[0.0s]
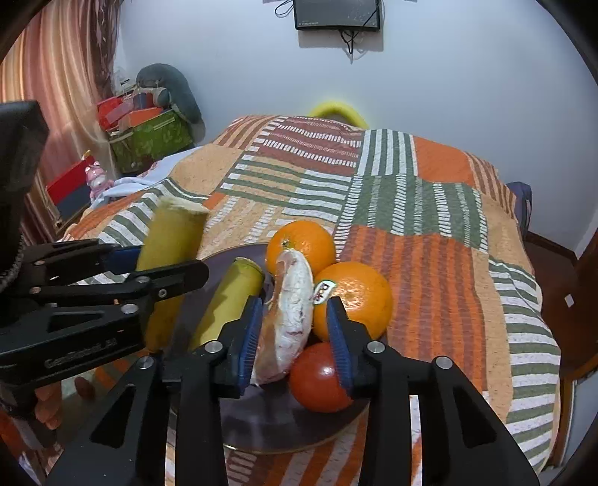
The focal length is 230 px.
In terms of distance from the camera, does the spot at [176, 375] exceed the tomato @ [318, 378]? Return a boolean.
False

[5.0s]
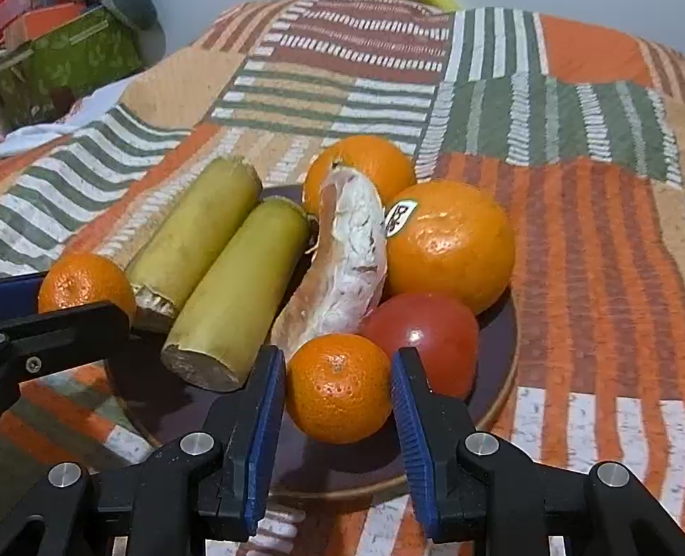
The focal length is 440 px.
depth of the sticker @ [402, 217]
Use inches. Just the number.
7.3

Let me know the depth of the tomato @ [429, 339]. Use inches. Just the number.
5.9

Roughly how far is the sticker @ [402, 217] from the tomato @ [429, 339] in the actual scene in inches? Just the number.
2.3

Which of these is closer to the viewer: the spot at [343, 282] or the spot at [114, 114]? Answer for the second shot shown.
spot at [343, 282]

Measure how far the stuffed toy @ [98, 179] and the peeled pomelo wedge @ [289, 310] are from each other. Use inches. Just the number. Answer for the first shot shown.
37.2

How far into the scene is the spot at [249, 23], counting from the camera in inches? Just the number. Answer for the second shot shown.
17.4

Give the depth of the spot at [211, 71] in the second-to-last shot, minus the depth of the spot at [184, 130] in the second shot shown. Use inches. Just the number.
26.7

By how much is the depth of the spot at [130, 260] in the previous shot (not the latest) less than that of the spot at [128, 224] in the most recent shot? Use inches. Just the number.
5.4

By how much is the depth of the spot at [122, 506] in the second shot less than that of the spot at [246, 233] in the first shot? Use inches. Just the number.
8.8

